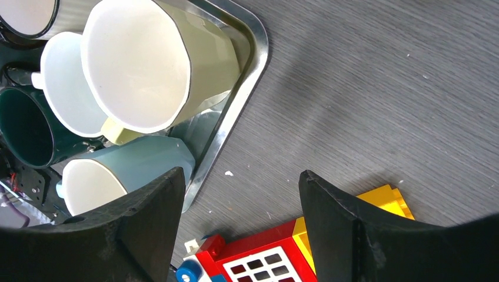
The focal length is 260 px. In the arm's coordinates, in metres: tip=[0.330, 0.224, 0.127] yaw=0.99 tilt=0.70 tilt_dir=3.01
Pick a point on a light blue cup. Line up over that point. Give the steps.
Light blue cup: at (113, 170)
Where the gripper would land: (283, 134)
Error right in the picture ≈ -0.108 m
Error up in the picture ≈ -0.014 m
Picture right, in the arm's axes = (cos(yaw), sin(yaw)) = (cos(0.99), sin(0.99)) = (0.549, 0.836)
Picture up, in the arm's axes = (-sin(yaw), cos(yaw)) = (-0.836, 0.549)
Move = error right * picture right + error up * picture up = -0.108 * (0.549, 0.836) + (-0.014) * (-0.836, 0.549) = (-0.048, -0.098) m
Target = tip + move = (0.330, 0.224) + (-0.048, -0.098) = (0.282, 0.126) m
Distance to move = sqrt((-0.048)^2 + (-0.098)^2) = 0.109 m
Lined up before moving (within 0.02 m)? 0.109 >= 0.02, so no
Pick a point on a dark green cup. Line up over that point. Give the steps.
Dark green cup: at (42, 143)
Where the gripper would land: (283, 134)
Error right in the picture ≈ -0.275 m
Error up in the picture ≈ -0.019 m
Picture right, in the arm's axes = (cos(yaw), sin(yaw)) = (cos(0.99), sin(0.99)) = (0.549, 0.836)
Picture up, in the arm's axes = (-sin(yaw), cos(yaw)) = (-0.836, 0.549)
Move = error right * picture right + error up * picture up = -0.275 * (0.549, 0.836) + (-0.019) * (-0.836, 0.549) = (-0.135, -0.240) m
Target = tip + move = (0.330, 0.224) + (-0.135, -0.240) = (0.195, -0.016) m
Distance to move = sqrt((-0.135)^2 + (-0.240)^2) = 0.275 m
Lined up before moving (within 0.02 m)? 0.275 >= 0.02, so no
